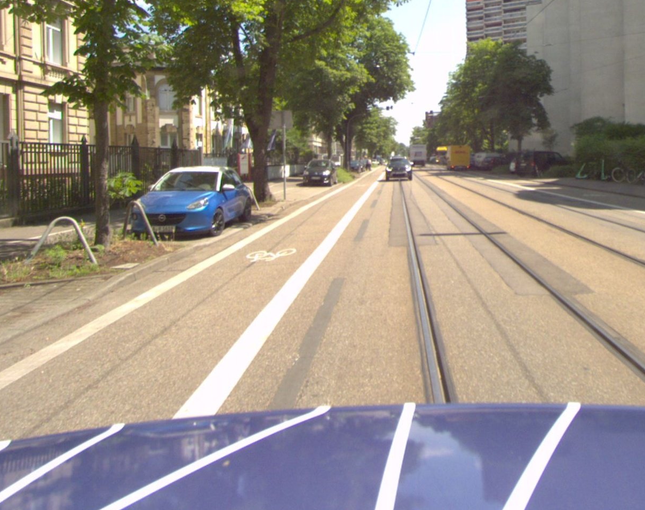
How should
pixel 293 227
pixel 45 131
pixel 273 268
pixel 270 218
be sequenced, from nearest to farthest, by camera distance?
pixel 273 268 < pixel 293 227 < pixel 270 218 < pixel 45 131

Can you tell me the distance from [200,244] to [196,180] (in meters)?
1.58

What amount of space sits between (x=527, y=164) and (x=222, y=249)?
28.2 m

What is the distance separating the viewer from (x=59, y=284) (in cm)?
746

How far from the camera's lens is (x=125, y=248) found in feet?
33.0

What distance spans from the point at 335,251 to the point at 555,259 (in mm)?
3850

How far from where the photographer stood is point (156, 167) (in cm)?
1888

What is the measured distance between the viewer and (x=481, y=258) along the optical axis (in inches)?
297

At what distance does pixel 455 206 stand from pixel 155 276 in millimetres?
9754

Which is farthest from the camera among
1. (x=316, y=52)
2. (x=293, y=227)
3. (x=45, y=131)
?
(x=45, y=131)

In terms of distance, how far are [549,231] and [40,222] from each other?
471 inches

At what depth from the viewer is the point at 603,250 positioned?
7.56 metres

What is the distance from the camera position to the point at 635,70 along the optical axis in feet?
102

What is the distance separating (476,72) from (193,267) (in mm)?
54546

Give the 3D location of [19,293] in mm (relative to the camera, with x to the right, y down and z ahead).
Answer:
(-3712, 394, 7201)

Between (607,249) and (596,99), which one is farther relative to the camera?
(596,99)

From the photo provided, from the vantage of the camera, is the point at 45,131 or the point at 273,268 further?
the point at 45,131

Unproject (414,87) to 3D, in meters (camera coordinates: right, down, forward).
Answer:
(7.99, -14.13, 39.09)

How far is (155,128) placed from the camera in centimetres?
3484

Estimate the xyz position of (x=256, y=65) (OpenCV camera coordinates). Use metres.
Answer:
(-2.24, -6.74, 17.11)

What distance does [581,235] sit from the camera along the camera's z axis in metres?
9.09

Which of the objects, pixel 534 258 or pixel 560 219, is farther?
pixel 560 219

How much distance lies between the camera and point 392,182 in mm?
30303
